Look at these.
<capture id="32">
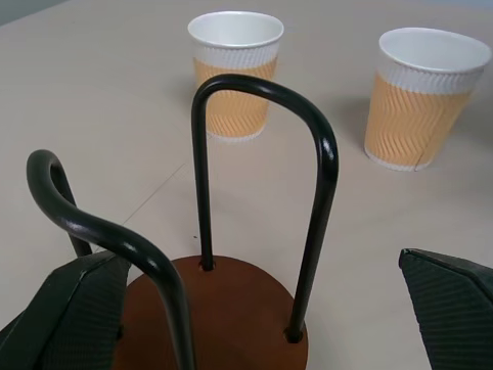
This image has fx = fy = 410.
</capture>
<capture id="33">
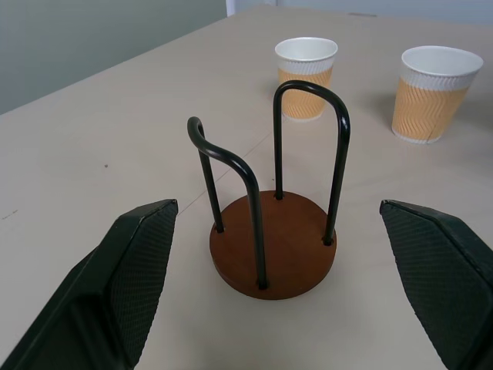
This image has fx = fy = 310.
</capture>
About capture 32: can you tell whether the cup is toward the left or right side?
right
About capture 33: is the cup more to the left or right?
right
